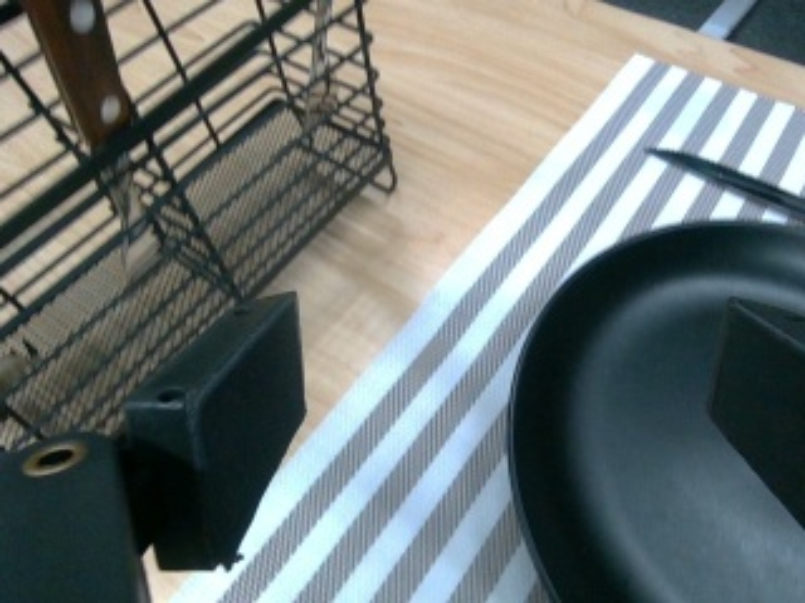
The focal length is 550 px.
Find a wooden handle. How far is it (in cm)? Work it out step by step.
Pixel: (91, 54)
Endpoints: (53, 76), (113, 50)
Span in the image = sqrt((113 - 53)^2 + (76 - 50)^2) = 65 px
Physical span: about 1.4 cm
Distance from the camera = focal length * physical span / span in the image = 550 * 1.4 / 65 = 11.8 cm
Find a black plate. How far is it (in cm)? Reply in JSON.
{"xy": [655, 521], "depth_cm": 20.1}
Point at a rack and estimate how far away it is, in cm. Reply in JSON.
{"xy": [51, 330], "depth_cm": 25.9}
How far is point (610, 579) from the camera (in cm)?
18.5
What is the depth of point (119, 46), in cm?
39.0
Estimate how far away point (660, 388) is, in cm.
22.8
